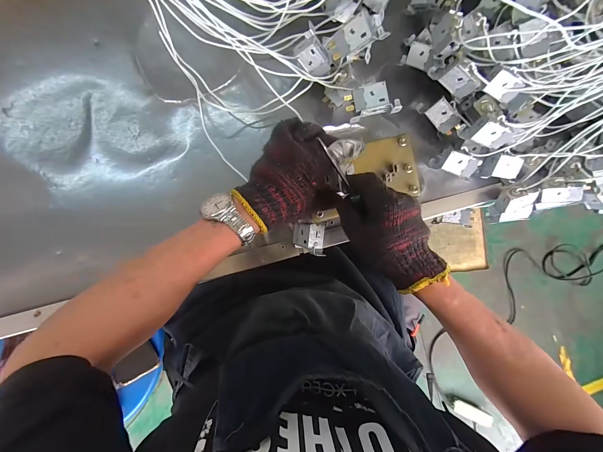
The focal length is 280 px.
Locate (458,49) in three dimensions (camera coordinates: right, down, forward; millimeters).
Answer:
(201, -227, 353)

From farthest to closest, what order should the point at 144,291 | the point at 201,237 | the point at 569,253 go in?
1. the point at 569,253
2. the point at 201,237
3. the point at 144,291

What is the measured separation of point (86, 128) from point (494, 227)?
147.8cm

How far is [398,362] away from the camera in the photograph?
1.329 ft

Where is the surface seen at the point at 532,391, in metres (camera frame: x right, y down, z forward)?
(0.221, 0.158, 0.263)

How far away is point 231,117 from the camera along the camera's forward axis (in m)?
0.40

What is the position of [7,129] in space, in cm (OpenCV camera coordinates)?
(-38.6, -12.7, 36.2)

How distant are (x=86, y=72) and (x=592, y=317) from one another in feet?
6.15

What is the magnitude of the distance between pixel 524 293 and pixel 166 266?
1.47 m

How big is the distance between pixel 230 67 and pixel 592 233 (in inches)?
64.66

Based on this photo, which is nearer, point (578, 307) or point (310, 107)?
point (310, 107)

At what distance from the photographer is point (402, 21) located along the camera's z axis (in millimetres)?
439

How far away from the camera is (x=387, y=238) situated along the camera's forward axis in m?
0.29

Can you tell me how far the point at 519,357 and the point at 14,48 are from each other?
69.5cm

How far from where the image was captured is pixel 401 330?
1.512ft

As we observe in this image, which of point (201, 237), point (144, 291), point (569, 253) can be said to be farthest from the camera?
point (569, 253)

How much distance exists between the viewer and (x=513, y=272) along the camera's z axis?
1.22 meters

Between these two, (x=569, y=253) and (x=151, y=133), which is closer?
(x=151, y=133)

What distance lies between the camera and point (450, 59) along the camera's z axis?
374 mm

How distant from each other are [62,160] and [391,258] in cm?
43.9

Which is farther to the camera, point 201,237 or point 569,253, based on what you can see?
point 569,253

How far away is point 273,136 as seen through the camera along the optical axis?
339 millimetres

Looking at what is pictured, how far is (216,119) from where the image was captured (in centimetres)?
38.9
